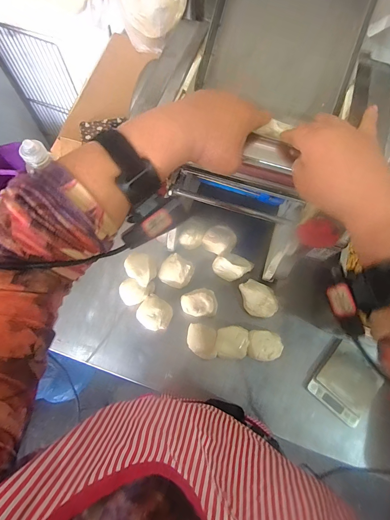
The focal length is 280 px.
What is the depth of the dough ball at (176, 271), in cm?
59.8
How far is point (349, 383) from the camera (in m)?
0.534
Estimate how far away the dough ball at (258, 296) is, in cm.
58.1
